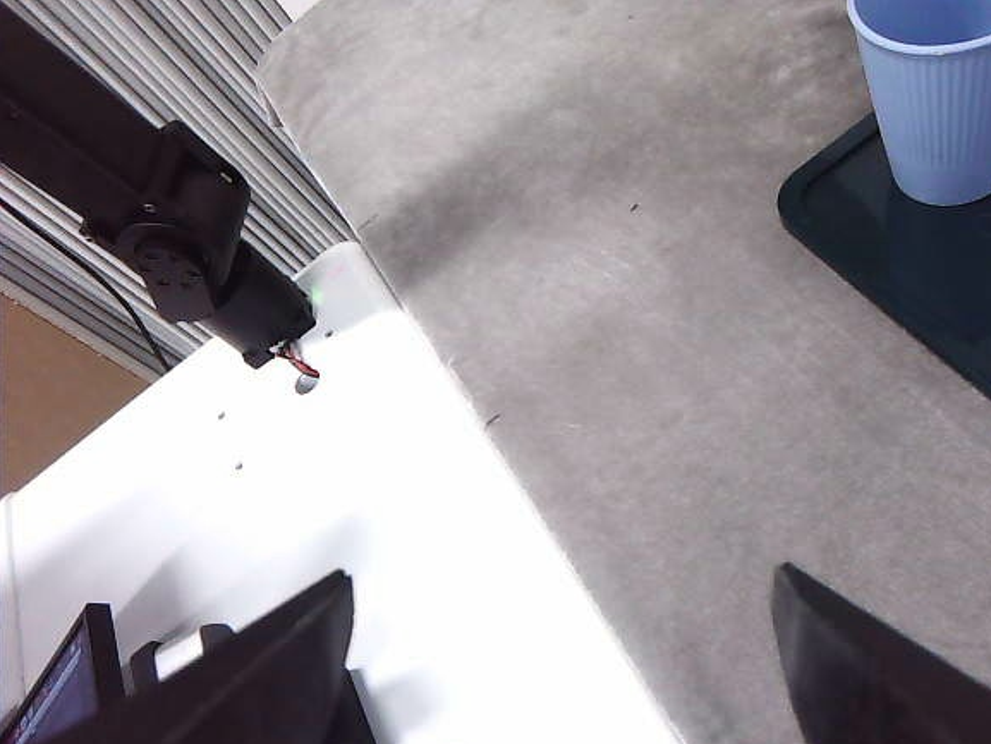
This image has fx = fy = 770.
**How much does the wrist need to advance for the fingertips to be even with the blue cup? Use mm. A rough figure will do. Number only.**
219

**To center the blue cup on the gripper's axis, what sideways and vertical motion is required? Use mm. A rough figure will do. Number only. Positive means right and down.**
(+151, -86)

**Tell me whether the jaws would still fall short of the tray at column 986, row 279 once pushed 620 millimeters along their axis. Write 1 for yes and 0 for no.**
0

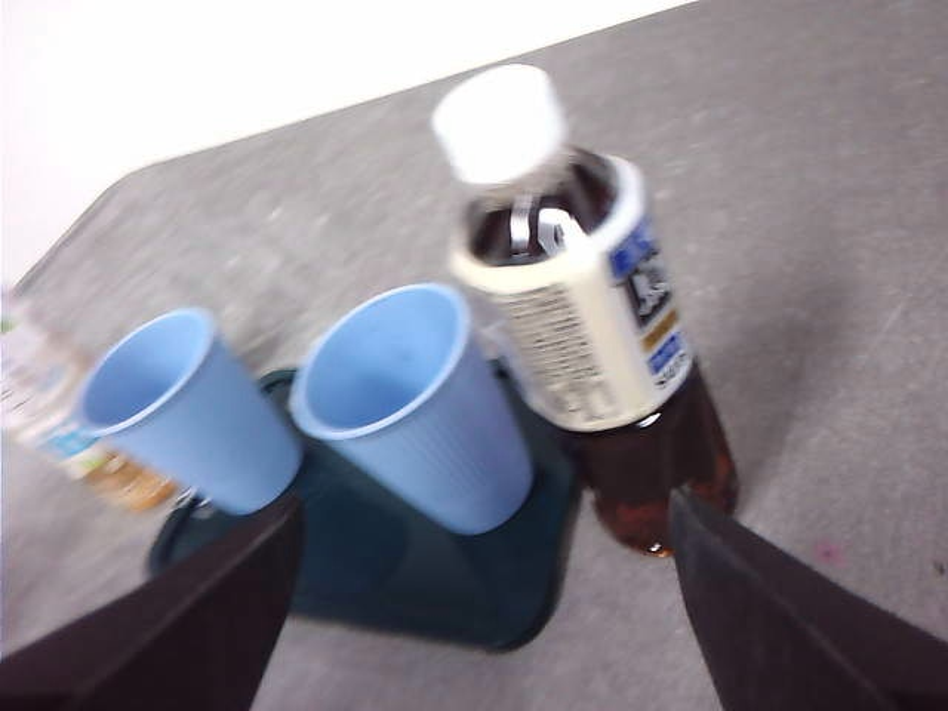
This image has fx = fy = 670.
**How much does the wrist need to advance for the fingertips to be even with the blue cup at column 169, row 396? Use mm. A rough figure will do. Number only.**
198

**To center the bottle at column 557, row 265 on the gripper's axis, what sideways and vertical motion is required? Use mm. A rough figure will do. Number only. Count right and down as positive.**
(+19, -29)

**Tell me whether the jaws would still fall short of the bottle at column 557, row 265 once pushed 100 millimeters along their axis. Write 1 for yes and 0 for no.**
0

